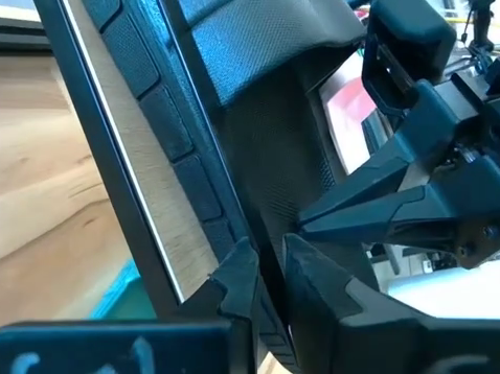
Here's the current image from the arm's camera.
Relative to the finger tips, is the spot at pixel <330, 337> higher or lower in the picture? Lower
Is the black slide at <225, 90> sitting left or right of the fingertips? left
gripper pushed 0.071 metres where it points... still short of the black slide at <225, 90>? No
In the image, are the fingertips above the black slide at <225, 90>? No
